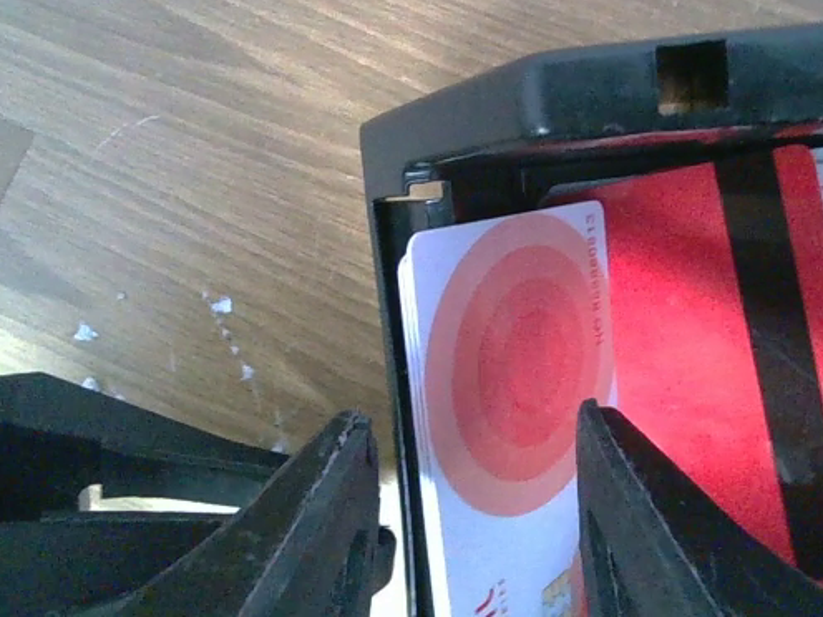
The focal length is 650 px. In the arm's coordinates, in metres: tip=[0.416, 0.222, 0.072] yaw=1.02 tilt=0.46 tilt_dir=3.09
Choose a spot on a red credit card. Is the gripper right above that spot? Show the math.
Red credit card: at (734, 352)
Going straight down, the gripper lands at: (492, 418)
Offset right in the picture ≈ 0.042 m
Offset up in the picture ≈ 0.005 m
Picture right, in the arm's axes = (cos(yaw), sin(yaw)) = (cos(1.02), sin(1.02)) = (0.523, 0.852)
Picture up, in the arm's axes = (-sin(yaw), cos(yaw)) = (-0.852, 0.523)
Move = offset right × picture right + offset up × picture up = 0.042 × (0.523, 0.852) + 0.005 × (-0.852, 0.523) = (0.018, 0.038) m
Goal = tip + move = (0.416, 0.222) + (0.018, 0.038) = (0.434, 0.260) m
Length of the move = √(0.018² + 0.038²) = 0.042 m
Lined up (within 0.02 m)? 0.042 ≥ 0.02, so no
